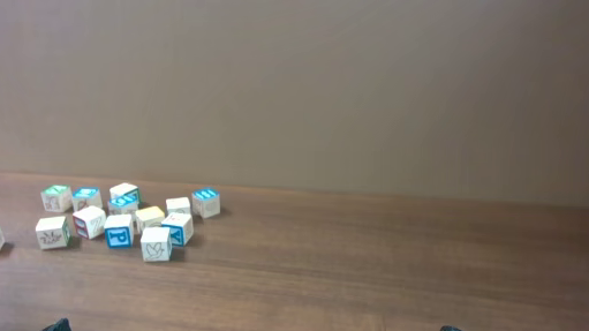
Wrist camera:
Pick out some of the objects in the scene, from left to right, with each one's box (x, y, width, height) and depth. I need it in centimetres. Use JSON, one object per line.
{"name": "white letter block", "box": [36, 216, 34, 34], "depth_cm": 45.3}
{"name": "white letter block", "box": [41, 185, 32, 27], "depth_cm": 53.8}
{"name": "white letter block", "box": [73, 206, 33, 33], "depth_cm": 47.3}
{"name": "white letter block", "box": [73, 187, 30, 25], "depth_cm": 52.9}
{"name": "white letter block", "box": [105, 215, 29, 33], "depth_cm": 45.7}
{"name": "white letter block", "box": [108, 195, 30, 21], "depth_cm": 51.4}
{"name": "white letter block", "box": [110, 182, 31, 20], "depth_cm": 55.1}
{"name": "white letter block", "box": [135, 206, 30, 27], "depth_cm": 47.4}
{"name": "white letter block", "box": [141, 227, 31, 35], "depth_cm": 42.9}
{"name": "white letter block", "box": [161, 212, 33, 35], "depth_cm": 45.7}
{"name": "white letter block", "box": [166, 197, 25, 18], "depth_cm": 50.9}
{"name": "white letter block", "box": [192, 188, 28, 30], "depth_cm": 52.5}

